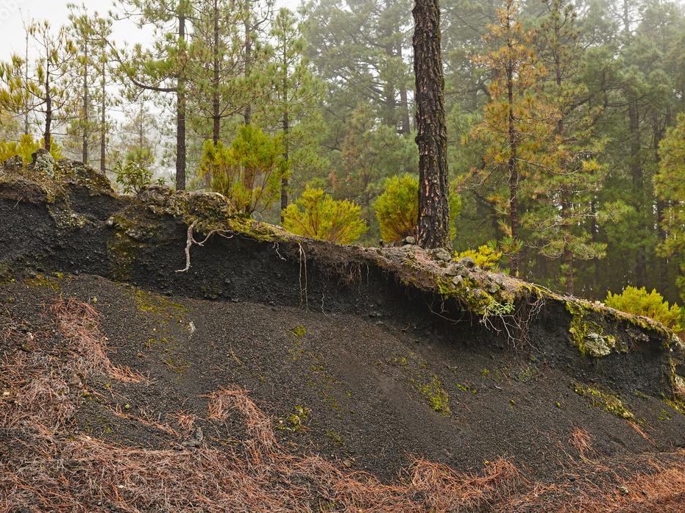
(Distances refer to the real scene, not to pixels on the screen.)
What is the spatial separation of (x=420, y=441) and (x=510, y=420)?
3.25 feet

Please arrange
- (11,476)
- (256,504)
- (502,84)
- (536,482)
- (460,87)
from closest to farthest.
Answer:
(11,476), (256,504), (536,482), (502,84), (460,87)

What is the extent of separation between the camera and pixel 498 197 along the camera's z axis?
844cm

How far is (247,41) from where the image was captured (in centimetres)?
930

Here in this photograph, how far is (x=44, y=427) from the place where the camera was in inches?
80.7

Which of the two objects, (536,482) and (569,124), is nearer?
(536,482)

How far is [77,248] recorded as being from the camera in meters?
3.10

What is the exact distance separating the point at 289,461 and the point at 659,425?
4163 mm

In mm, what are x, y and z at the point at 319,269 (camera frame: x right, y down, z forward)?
(-210, 119, 3746)

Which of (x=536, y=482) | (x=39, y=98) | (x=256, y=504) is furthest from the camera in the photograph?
(x=39, y=98)

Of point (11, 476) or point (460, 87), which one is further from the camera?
point (460, 87)

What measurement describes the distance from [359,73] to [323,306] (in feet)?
56.5

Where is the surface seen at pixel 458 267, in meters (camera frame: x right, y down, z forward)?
(1.18, 0.12, 4.11)

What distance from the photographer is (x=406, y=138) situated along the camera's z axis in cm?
1436

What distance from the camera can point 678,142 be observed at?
1151cm

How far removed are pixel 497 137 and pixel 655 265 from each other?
11.4 metres

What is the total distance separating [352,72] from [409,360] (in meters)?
18.0

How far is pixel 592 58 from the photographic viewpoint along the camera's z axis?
45.2 ft

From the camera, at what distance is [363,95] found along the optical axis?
1873cm

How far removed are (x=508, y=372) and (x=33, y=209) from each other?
4275 millimetres

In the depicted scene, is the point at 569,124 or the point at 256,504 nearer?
the point at 256,504

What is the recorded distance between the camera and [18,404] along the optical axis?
2100 mm

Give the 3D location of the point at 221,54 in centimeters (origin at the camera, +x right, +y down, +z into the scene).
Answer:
(-223, -375, 749)
